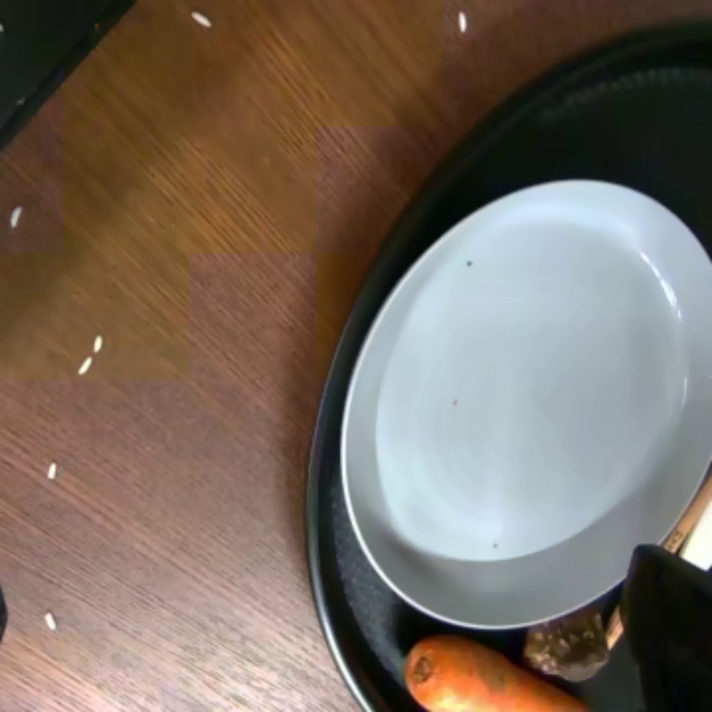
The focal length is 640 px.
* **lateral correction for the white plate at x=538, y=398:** right
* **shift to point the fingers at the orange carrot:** right 6.1 centimetres, down 16.4 centimetres
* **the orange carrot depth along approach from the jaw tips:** 10.8 centimetres
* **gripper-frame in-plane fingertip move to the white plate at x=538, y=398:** right 9.5 centimetres, down 6.5 centimetres
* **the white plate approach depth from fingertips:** 17.0 centimetres
